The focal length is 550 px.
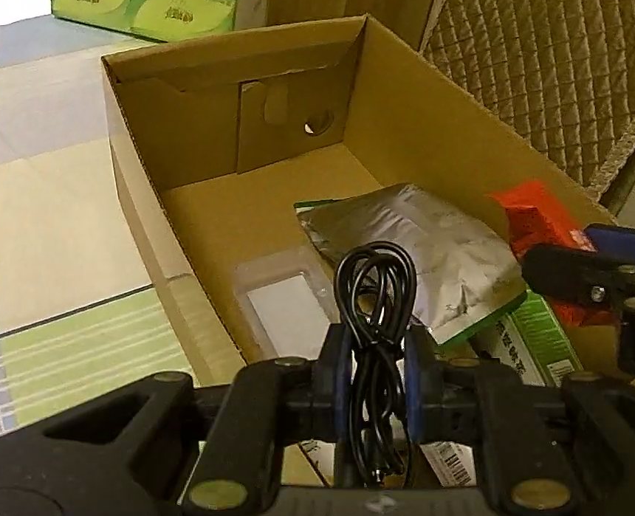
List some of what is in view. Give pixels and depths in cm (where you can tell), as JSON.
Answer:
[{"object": "chair cover", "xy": [571, 43], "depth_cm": 65.9}, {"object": "cable", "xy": [375, 323]}, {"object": "silver pouch", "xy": [430, 242], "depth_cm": 33.1}]

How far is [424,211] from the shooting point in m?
0.350

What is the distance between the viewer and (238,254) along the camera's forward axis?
403 mm

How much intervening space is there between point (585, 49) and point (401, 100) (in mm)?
408

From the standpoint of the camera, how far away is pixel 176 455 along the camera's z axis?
8.6 centimetres

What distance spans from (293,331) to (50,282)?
177mm

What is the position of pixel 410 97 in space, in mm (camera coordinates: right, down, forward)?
(69, -120, 397)

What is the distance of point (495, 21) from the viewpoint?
75.5 centimetres

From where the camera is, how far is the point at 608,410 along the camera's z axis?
0.253ft

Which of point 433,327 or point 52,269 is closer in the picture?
point 433,327

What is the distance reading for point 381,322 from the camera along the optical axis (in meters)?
0.162

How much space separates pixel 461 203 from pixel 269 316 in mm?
158

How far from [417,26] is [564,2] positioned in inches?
14.57

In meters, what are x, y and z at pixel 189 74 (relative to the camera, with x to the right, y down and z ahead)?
(-0.092, -0.125, 0.362)

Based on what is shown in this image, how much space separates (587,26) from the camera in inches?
24.79

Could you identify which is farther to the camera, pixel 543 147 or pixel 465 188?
pixel 543 147

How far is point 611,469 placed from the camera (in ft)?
0.214

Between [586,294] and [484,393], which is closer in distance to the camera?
[484,393]
